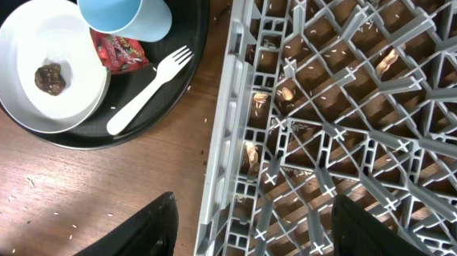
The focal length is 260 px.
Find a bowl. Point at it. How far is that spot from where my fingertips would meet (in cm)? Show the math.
Where the fingertips would meet: pixel (249, 206), depth ≈ 9.5 cm
Bowl: pixel (42, 37), depth ≈ 37.7 cm
Forward = object depth - fingertip depth = 37.7 - 9.5 = 28.2 cm
Right of the fingertips ≈ -30.4 cm
Down from the fingertips ≈ -14.4 cm
Distance = √(forward² + right² + down²) = √(28.2² + (-30.4)² + (-14.4)²) = 43.9 cm
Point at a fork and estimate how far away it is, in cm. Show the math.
Pixel: (171, 65)
Opposite edges: (107, 131), (187, 48)
Apparent size = √((187 - 107)² + (131 - 48)²) = 115 px
Real size ≈ 16.1 cm
Distance from the camera = focal length × real size / apparent size = 260 × 16.1 / 115 = 36.4 cm
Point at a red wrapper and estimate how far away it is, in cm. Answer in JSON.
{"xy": [119, 50], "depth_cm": 33.5}
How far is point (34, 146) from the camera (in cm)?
39.3
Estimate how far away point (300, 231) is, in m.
0.321
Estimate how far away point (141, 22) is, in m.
0.272
